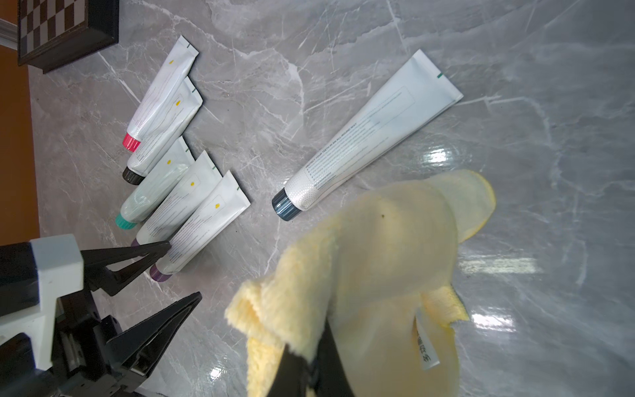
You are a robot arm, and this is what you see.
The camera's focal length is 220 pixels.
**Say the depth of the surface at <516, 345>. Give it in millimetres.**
156

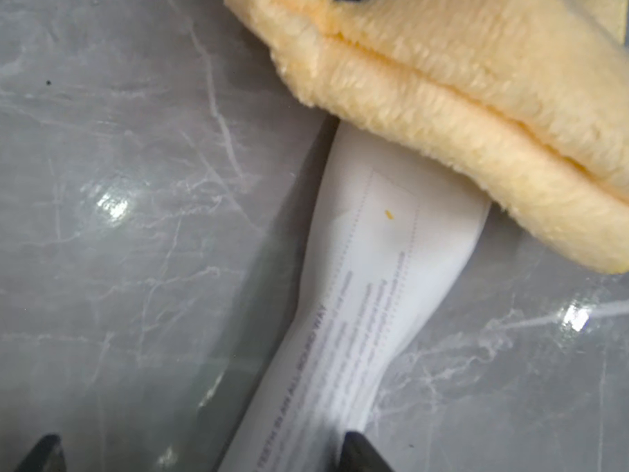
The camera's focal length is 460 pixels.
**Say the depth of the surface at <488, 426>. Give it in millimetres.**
157

